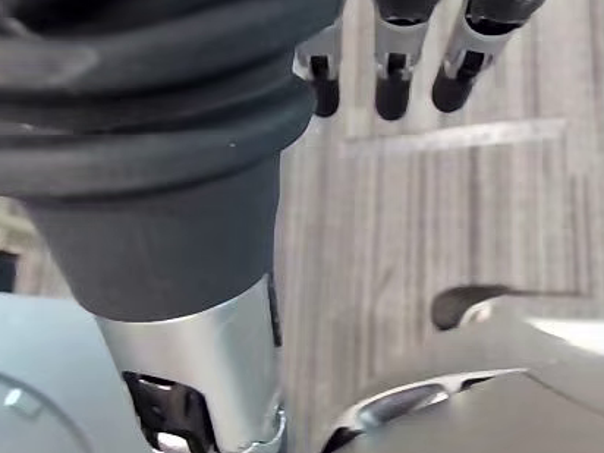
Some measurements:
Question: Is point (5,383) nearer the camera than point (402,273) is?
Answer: Yes.

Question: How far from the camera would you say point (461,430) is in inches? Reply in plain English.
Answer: Close to 4.5 inches.

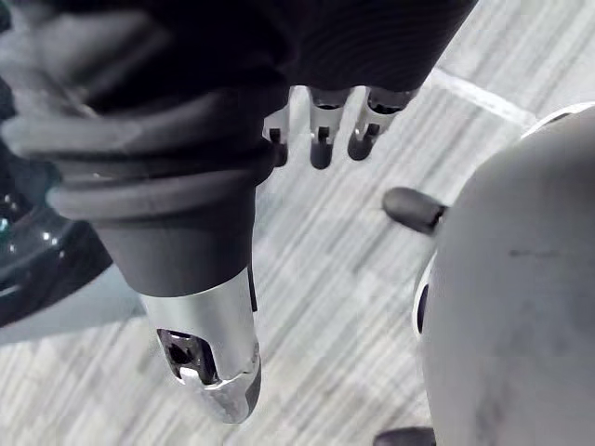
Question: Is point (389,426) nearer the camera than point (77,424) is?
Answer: Yes.

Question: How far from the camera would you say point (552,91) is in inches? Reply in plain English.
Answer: Close to 18.8 inches.

